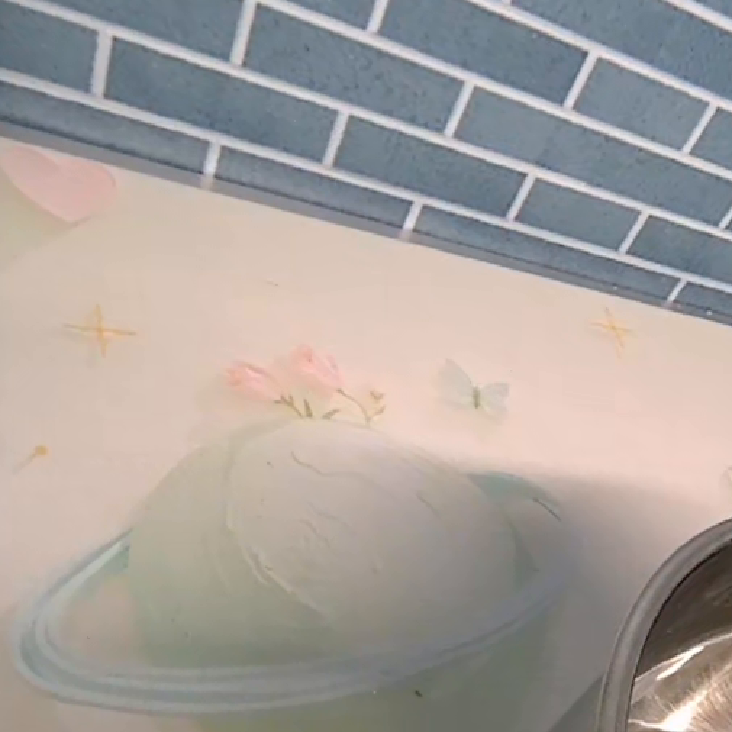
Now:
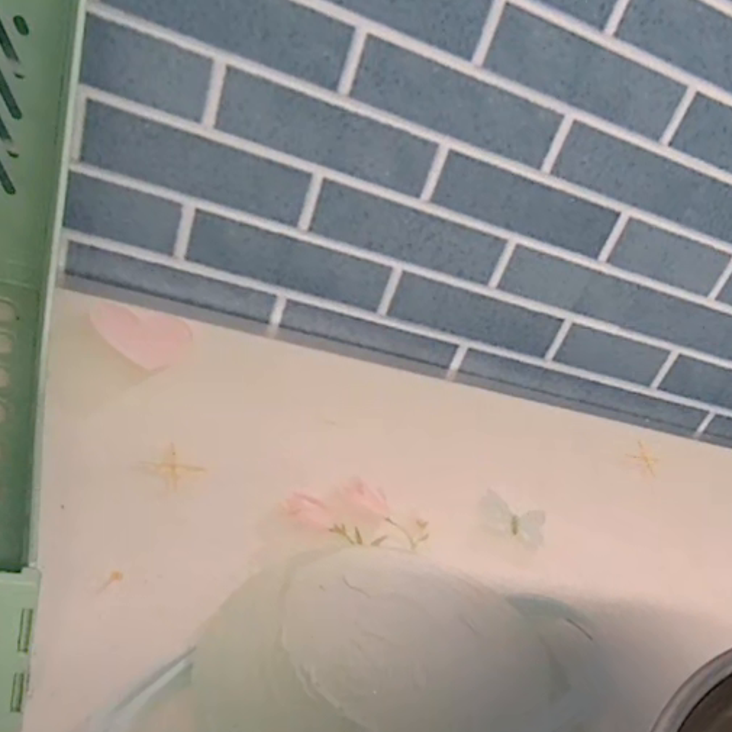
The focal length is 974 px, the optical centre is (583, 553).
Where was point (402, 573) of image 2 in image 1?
[356, 448]
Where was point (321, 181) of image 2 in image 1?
[254, 7]
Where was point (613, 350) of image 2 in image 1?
[580, 209]
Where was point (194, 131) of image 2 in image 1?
out of view
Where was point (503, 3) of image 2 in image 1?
out of view
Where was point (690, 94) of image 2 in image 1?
out of view
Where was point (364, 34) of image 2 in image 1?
out of view
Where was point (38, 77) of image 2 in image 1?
out of view
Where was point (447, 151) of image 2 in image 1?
out of view
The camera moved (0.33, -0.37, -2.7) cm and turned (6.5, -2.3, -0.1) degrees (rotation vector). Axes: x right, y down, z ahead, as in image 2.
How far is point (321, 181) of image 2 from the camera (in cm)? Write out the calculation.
In image 1: (254, 7)
Lens distortion: small, but non-square pixels can throw off triangulation
Depth ~ 56.0 cm
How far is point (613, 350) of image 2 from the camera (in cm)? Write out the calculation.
In image 1: (580, 209)
Lens distortion: small, but non-square pixels can throw off triangulation
Depth ~ 70.5 cm
